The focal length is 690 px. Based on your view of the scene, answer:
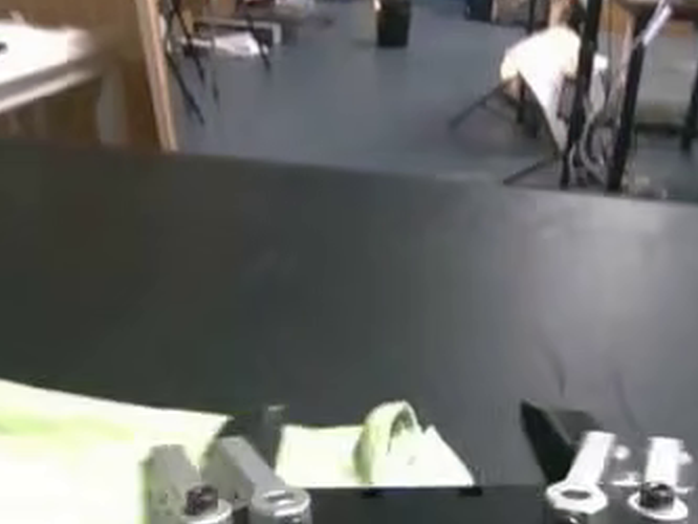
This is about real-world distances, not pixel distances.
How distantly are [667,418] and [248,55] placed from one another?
4.699m

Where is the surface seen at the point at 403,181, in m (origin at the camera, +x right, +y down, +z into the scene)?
(0.045, -0.066, 0.566)

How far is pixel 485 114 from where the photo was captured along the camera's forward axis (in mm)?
3545

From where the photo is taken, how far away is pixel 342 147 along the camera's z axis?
10.128 ft

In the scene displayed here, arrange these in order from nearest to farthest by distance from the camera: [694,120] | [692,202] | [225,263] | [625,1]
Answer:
[225,263] < [625,1] < [692,202] < [694,120]

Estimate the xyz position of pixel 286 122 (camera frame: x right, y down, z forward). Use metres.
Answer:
(-0.305, -0.684, 3.402)

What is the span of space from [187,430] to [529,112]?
326.9cm

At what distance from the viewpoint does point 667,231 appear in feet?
1.604

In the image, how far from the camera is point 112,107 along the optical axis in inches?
49.24

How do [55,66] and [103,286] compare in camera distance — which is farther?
[55,66]

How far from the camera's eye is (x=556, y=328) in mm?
381

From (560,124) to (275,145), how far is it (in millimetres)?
1263

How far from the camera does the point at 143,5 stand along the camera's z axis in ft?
3.412

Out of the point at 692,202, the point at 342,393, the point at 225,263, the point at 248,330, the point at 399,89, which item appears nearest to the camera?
the point at 342,393

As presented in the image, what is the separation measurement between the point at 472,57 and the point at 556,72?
5.847 feet

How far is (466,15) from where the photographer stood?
6.166m

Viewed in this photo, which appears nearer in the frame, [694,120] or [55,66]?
[55,66]

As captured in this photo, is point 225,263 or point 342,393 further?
point 225,263

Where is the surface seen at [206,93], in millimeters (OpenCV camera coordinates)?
(-788, -938, 3864)

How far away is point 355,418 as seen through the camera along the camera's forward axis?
318mm

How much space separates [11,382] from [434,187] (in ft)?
1.103

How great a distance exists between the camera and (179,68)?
13.952 ft

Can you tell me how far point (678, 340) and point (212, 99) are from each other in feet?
11.943
